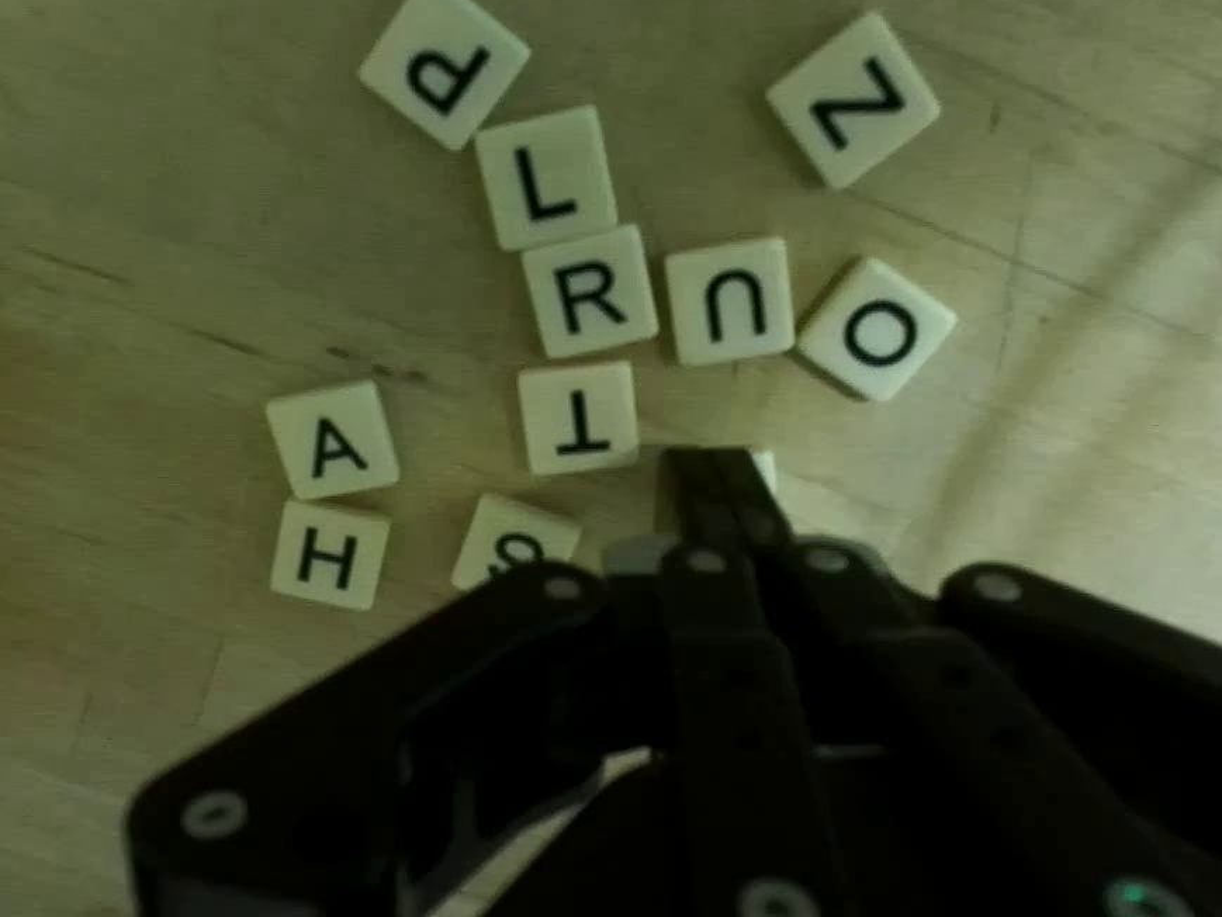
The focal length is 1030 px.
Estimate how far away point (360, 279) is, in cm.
16.8
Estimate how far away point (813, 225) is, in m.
0.162
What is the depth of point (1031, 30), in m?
0.150
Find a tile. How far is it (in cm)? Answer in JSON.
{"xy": [852, 99], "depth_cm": 15.0}
